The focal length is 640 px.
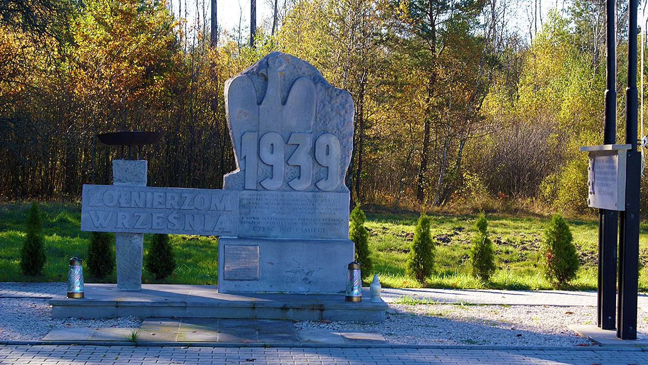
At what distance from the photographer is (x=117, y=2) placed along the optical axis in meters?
24.5

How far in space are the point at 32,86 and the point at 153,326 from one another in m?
11.7

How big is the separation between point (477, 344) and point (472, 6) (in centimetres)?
2188

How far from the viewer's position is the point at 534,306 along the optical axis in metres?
9.28

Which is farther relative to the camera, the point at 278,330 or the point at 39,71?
the point at 39,71

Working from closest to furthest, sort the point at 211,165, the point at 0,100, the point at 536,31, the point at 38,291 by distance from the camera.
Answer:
the point at 38,291, the point at 0,100, the point at 211,165, the point at 536,31

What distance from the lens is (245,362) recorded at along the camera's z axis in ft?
19.7

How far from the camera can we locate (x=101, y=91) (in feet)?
64.7

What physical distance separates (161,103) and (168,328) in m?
19.4

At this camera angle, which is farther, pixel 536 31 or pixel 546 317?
pixel 536 31

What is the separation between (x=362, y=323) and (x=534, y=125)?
20.2 metres

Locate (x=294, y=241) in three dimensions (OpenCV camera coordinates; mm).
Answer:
(-396, 785, 8508)

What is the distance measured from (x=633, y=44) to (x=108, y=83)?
1770 cm

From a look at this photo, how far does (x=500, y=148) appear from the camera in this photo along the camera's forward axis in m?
24.9

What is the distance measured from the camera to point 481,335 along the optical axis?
742 centimetres

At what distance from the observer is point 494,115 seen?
27719 millimetres

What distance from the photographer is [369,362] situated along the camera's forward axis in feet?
20.2

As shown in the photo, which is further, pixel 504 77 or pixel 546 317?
pixel 504 77

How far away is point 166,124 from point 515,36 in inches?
954

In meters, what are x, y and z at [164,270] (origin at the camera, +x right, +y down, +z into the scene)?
(-2.64, 1.46, 10.65)

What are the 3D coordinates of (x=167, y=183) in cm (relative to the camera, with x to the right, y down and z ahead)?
(-467, 3, 1922)

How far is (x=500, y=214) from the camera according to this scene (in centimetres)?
2216

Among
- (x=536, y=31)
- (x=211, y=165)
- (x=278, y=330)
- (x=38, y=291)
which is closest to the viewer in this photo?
(x=278, y=330)
